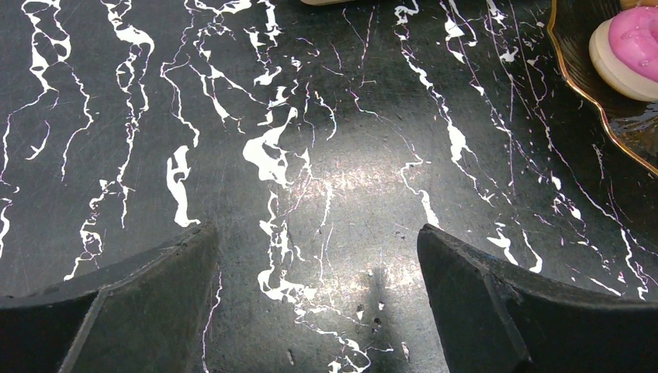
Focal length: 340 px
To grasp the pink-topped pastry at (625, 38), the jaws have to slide right.
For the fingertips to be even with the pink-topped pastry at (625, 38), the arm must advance 0.139 m.
